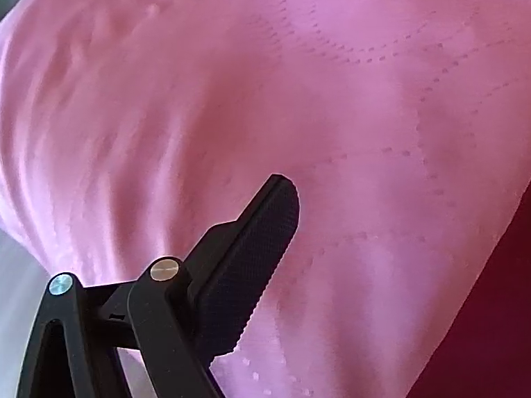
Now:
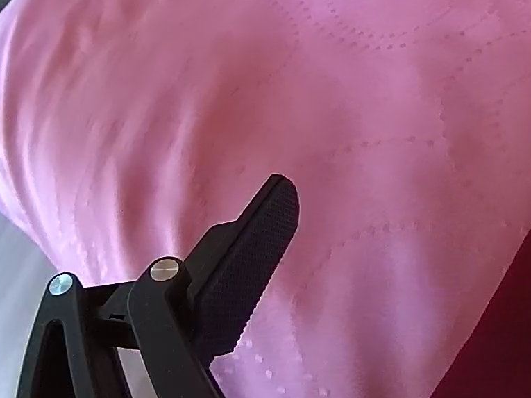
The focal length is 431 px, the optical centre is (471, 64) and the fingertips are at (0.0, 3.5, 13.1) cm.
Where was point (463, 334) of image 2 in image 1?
[437, 336]
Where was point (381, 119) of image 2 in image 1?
[360, 131]
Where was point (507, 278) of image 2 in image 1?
[480, 281]
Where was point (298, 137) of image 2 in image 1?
[282, 149]
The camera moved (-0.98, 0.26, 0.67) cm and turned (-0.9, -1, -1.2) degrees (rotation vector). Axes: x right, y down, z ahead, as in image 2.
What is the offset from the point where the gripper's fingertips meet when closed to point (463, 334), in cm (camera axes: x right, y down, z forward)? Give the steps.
Match in image 1: (437, 336)
Lens distortion: too large to triangulate
Estimated depth ≈ 13.9 cm
Right of the camera ≈ -0.3 cm
Down from the camera ≈ 10.1 cm
From the fingertips = (right, down, depth) − fingertips = (-0.3, 10.1, 13.9) − (0.0, 3.5, 13.1) = (-0.3, 6.6, 0.8) cm
Would closing now pinch that exact spot? no
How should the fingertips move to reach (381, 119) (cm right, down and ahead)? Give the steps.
Match in image 1: (360, 131)
Lens distortion: too large to triangulate
Estimated depth ≈ 21.8 cm
Right of the camera = (x − centre x) × depth / focal length = (381 − 471) × 21.8 / 431 = -4.6 cm
Down from the camera = (y − centre y) × depth / focal length = (119 − 64) × 21.8 / 431 = 2.8 cm
From the fingertips = (right, down, depth) − fingertips = (-4.6, 2.8, 21.8) − (0.0, 3.5, 13.1) = (-4.6, -0.7, 8.7) cm
Would closing now pinch that exact spot? no
